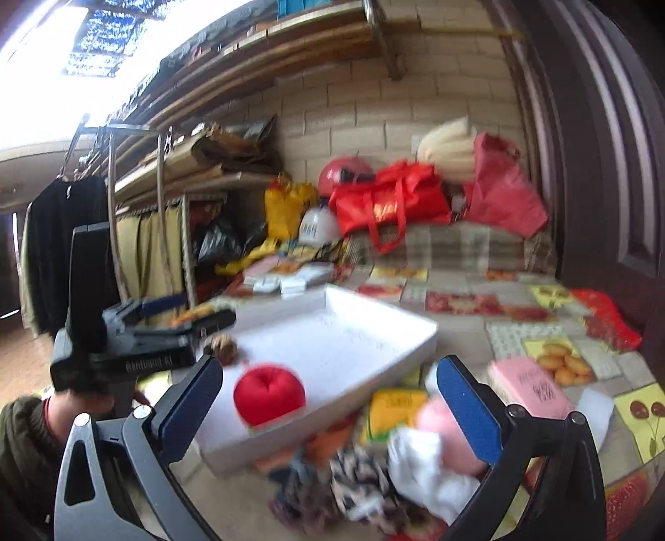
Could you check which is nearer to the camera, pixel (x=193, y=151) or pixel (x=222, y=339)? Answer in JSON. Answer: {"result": "pixel (x=222, y=339)"}
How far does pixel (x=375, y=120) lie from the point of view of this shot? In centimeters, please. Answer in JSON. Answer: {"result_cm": 101.3}
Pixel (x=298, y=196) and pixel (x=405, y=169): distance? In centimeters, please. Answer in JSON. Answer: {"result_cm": 47.5}
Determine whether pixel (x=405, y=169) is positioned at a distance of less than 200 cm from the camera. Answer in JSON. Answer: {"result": true}
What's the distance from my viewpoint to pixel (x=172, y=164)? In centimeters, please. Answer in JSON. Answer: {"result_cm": 77.1}
